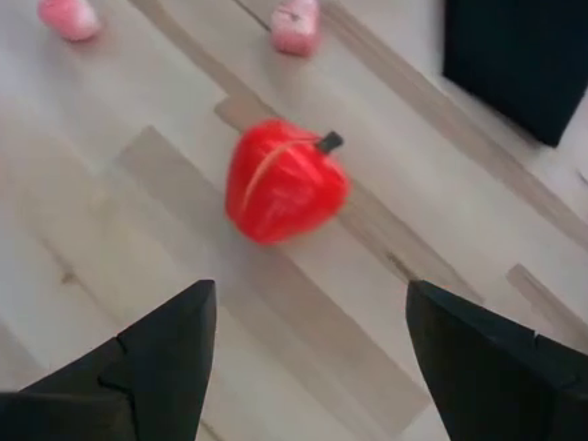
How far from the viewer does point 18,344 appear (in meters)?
0.229

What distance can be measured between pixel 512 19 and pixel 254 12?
14.7 centimetres

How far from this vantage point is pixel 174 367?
0.243ft

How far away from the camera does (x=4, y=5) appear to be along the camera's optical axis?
25.5 centimetres

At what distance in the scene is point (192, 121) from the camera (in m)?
0.248

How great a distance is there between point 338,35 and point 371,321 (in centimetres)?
16.6

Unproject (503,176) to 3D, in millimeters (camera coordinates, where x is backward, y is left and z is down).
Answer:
(-250, -119, -25)

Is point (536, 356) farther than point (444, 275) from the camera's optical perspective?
No

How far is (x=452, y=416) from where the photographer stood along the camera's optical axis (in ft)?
0.282

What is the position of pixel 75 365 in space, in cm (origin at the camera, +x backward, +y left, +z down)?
(-6.4, 3.3, 2.2)

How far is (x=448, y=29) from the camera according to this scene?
0.844 feet

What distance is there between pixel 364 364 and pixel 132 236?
14.4 centimetres

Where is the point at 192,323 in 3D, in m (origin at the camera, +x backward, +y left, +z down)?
(-0.083, 0.019, 0.020)

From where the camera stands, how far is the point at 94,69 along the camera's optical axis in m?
0.251

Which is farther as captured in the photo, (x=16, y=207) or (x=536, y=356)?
(x=16, y=207)

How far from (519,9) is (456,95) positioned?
5.6cm

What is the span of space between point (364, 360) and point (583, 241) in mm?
138

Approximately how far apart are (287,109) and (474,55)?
4.32 inches

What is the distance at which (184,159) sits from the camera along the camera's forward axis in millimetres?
245

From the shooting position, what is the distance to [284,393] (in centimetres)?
22.8
